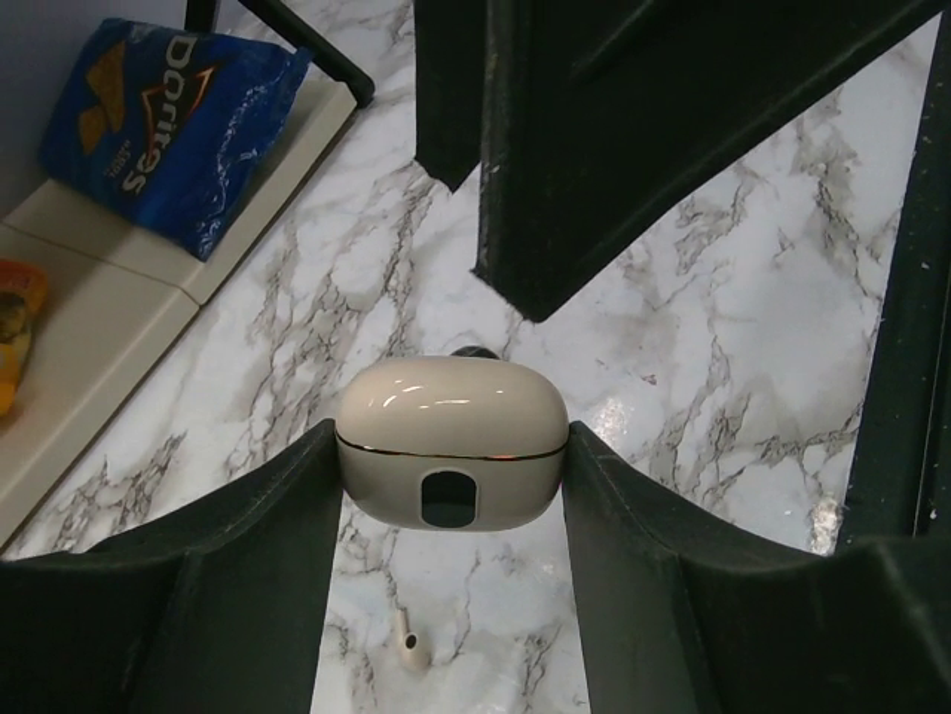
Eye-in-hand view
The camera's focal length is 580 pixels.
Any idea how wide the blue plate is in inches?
Not visible.

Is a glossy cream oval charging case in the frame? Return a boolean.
True

